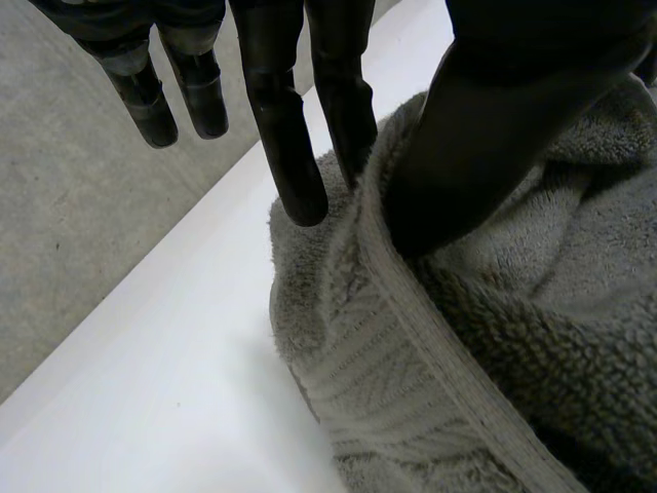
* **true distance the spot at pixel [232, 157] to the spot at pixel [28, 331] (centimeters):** 41
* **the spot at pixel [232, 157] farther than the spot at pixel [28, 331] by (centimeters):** 16
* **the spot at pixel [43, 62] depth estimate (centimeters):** 54
